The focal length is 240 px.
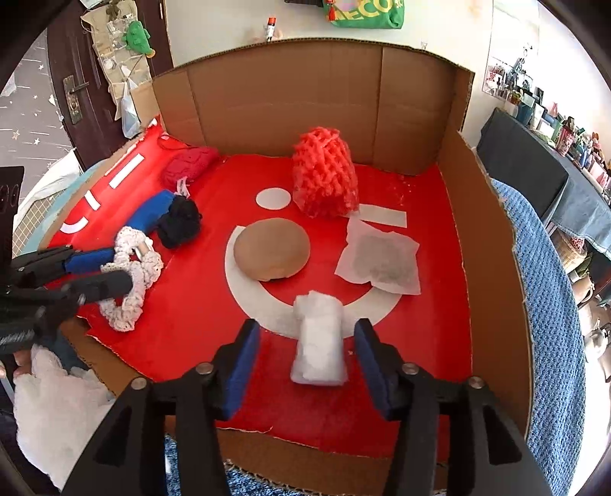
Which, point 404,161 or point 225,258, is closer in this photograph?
point 225,258

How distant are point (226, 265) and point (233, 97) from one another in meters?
0.19

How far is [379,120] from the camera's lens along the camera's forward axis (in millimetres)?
186

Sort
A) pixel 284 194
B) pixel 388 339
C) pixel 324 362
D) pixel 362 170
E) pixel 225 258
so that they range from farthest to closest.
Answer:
pixel 362 170, pixel 284 194, pixel 225 258, pixel 388 339, pixel 324 362

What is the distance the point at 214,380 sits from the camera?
0.237 ft

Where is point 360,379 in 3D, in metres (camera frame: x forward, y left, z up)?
(0.115, -0.030, -0.063)

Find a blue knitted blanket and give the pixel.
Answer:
(550, 305)

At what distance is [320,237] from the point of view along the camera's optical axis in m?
0.18

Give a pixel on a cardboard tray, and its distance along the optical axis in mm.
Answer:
(451,214), 154 mm

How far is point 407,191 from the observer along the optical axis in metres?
0.21

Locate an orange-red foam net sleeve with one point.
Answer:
(327, 177)

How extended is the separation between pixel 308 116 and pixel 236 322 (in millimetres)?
204

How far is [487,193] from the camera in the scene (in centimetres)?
9.8

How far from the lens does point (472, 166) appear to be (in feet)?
0.39

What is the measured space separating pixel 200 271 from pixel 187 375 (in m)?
0.10

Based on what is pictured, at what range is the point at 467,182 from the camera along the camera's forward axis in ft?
0.42

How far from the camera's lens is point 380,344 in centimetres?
9.3

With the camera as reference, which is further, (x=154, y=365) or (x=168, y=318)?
(x=168, y=318)

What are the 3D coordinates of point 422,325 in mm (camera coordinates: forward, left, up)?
(127, -71, -37)

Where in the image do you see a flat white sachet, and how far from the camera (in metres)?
[378, 260], 0.151 metres

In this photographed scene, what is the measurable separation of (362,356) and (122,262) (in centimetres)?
17.3
